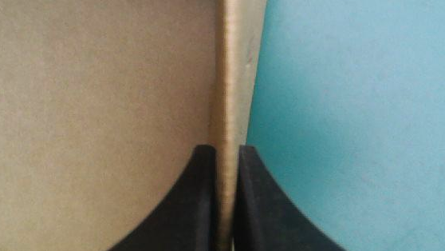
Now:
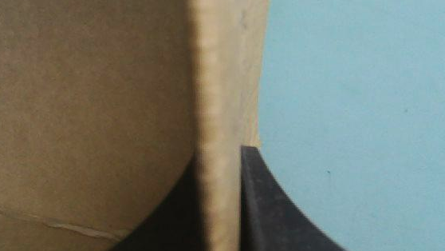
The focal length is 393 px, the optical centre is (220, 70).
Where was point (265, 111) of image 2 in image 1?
out of view
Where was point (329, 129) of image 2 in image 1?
out of view
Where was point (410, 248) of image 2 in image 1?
out of view
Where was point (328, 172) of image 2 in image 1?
[423, 31]
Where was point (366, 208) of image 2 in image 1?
out of view
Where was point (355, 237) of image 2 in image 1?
out of view
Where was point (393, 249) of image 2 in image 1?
out of view
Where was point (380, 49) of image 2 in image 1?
out of view
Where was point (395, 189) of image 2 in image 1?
out of view
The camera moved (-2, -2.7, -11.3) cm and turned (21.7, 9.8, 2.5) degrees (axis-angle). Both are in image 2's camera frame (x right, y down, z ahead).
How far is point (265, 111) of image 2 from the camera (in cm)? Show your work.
Match in image 1: out of view, so can't triangulate
Estimated depth ≈ 34.2 cm
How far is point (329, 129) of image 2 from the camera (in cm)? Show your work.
Match in image 1: out of view, so can't triangulate
Estimated depth ≈ 33.8 cm
